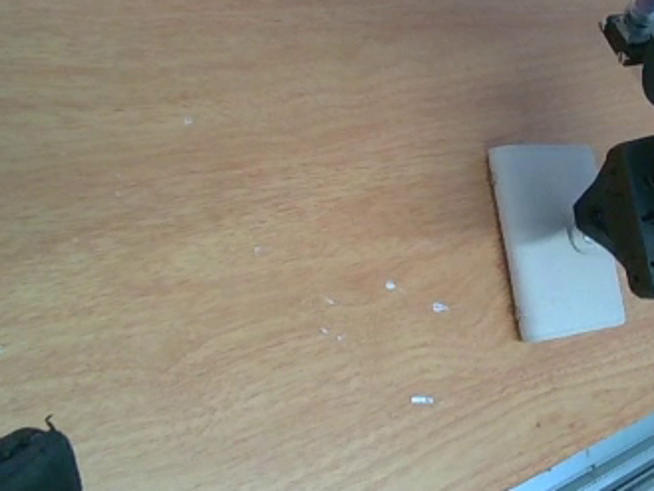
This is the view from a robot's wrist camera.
camera range to the spot at pixel column 235, row 8: 35 centimetres.
camera range to the spot at pixel column 163, row 303: 32 centimetres.
camera range to the spot at pixel column 116, row 424: 30 centimetres.
camera range to the spot at pixel column 585, row 414: 42 centimetres.
camera range to the spot at pixel column 319, row 138: 36 centimetres.
camera range to the spot at pixel column 261, row 434: 33 centimetres.
